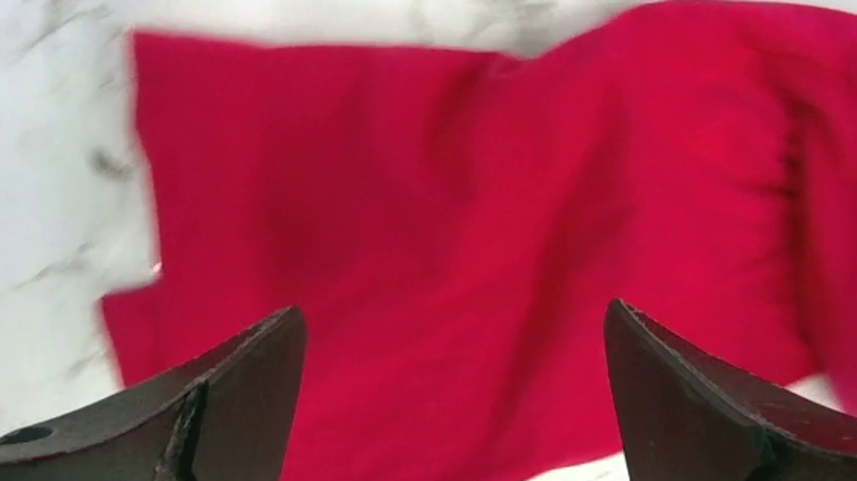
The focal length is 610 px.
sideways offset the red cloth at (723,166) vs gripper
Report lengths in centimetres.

right 11.1 cm

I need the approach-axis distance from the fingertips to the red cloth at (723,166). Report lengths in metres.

0.104 m

